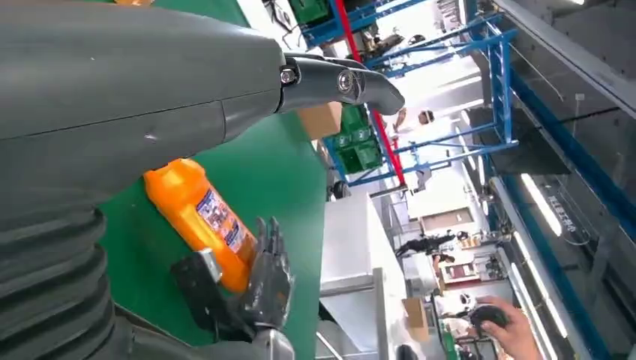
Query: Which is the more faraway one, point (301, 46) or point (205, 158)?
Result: Point (301, 46)
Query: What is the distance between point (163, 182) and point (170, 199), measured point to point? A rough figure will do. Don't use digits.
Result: Two centimetres
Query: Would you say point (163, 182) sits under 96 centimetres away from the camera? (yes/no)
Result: Yes
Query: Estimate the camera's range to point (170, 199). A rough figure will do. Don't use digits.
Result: Thirty-nine centimetres
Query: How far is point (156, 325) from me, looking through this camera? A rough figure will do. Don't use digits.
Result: Thirty-eight centimetres
